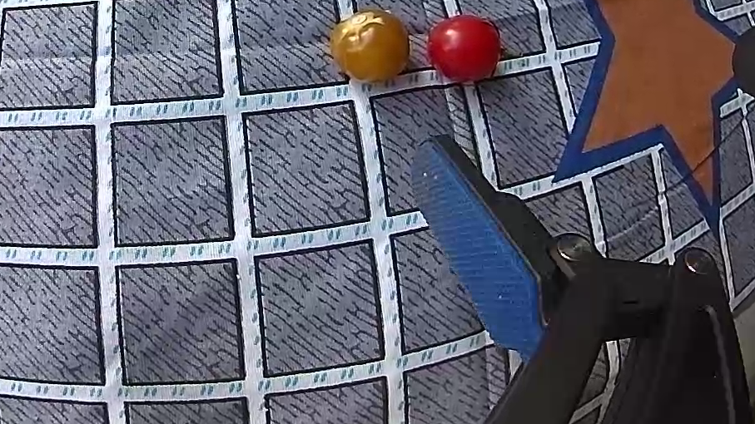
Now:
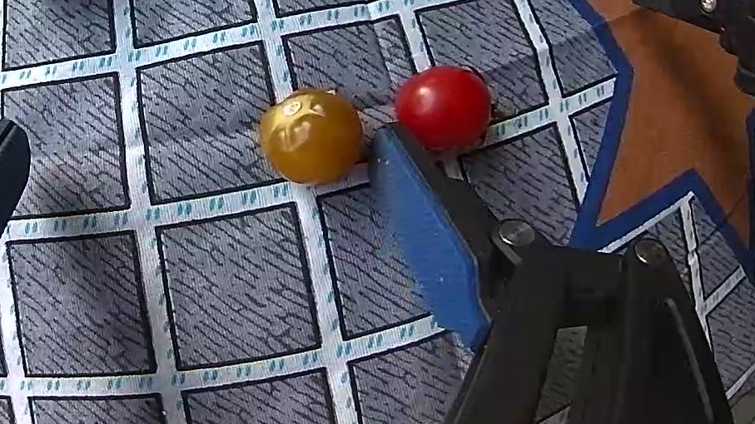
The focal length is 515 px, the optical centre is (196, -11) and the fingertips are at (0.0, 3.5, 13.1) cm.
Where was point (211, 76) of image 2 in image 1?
out of view
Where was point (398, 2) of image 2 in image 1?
out of view
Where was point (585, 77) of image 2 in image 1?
[575, 37]
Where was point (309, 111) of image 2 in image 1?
[373, 20]
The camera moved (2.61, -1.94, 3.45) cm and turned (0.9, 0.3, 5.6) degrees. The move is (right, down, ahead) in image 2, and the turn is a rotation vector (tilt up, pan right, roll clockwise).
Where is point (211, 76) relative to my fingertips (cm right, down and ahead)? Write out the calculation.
Match in image 1: out of view, so can't triangulate
Depth by eye: about 12.9 cm
Right of the camera = (x - centre x) * depth / focal length = (211 - 196) * 12.9 / 515 = 0.4 cm
Down from the camera = (y - centre y) * depth / focal length = (76 - (-11)) * 12.9 / 515 = 2.2 cm
Offset = (right, down, depth) - fingertips = (0.4, 2.2, 12.9) - (0.0, 3.5, 13.1) = (0.4, -1.3, -0.2) cm
Between the fingers? maybe
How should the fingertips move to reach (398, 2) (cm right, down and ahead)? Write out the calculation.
Match in image 1: out of view, so can't triangulate
Depth by eye: about 13.6 cm
Right of the camera: about 5.6 cm
Down from the camera: about 0.4 cm
Offset = (right, down, depth) - fingertips = (5.6, 0.4, 13.6) - (0.0, 3.5, 13.1) = (5.6, -3.1, 0.5) cm
Between the fingers? no
